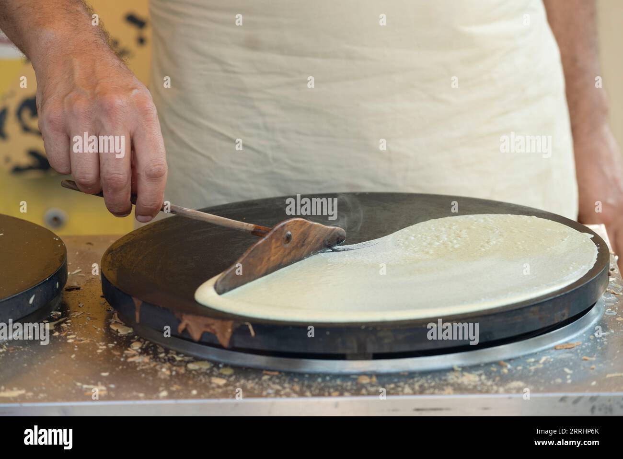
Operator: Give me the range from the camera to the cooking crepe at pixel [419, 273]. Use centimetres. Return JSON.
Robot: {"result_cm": 83.6}
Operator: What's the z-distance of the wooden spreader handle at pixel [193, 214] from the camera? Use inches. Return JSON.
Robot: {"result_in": 34.0}
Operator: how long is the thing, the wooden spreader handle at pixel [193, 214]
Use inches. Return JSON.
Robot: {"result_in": 7.0}
